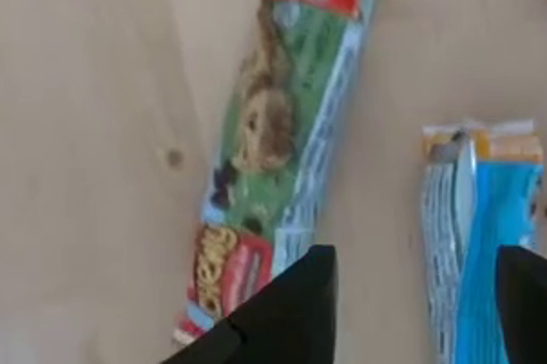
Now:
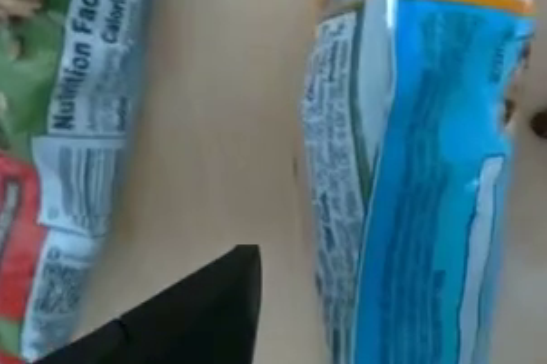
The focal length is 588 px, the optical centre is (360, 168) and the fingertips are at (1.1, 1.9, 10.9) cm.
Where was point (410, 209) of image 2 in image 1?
[483, 265]
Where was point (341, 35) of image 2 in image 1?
[444, 174]
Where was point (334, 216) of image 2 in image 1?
[441, 269]
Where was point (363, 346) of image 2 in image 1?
[459, 342]
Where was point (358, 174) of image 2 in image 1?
[456, 248]
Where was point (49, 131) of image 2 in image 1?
[282, 225]
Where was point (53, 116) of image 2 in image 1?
[285, 217]
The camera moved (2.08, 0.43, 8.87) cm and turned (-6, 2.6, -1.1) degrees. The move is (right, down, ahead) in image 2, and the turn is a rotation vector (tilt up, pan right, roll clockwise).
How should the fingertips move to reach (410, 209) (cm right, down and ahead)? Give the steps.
Same point in image 1: (483, 265)
Lens distortion: small
Corrected for the turn = (483, 265) rotated by (6, -2.6, 1.1) degrees = (453, 204)
Shift in x = 453 - 410 = 43 px
Pixels from centre = 453 - 360 = 93 px
Depth = (focal length * move right - pixels from centre * move ahead) / shift = (588 * 2.08 - 93 * 8.87) / 43 = (1223.04 - 824.91) / 43 = 398.13 / 43 = 9.3 cm
Right of the camera = (x - centre x) * depth / focal length = (410 - 360) * 9.3 / 588 = 0.8 cm
Down from the camera = (y - centre y) * depth / focal length = (209 - 168) * 9.3 / 588 = 0.6 cm
From the fingertips = (right, down, depth) - fingertips = (0.8, 0.6, 9.3) - (1.1, 1.9, 10.9) = (-0.3, -1.3, -1.6) cm
Is that point where the fingertips would close? maybe
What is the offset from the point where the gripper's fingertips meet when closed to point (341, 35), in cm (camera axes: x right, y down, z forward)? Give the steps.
Same point in image 1: (444, 174)
Lens distortion: small
Corrected for the turn = (444, 174) rotated by (6, -2.6, 1.1) degrees = (418, 114)
Shift in y = 114 - 35 = 79 px
Pixels from centre = 114 - 168 = -54 px
Depth = (focal length * move down - pixels from centre * move ahead) / shift = (588 * 0.43 - (-54) * 8.87) / 79 = (252.84 - (-478.98)) / 79 = 731.82 / 79 = 9.3 cm
Right of the camera = (x - centre x) * depth / focal length = (341 - 360) * 9.3 / 588 = -0.3 cm
Down from the camera = (y - centre y) * depth / focal length = (35 - 168) * 9.3 / 588 = -2.1 cm
From the fingertips = (right, down, depth) - fingertips = (-0.3, -2.1, 9.3) - (1.1, 1.9, 10.9) = (-1.4, -4.0, -1.6) cm
Is that point where the fingertips would close? no
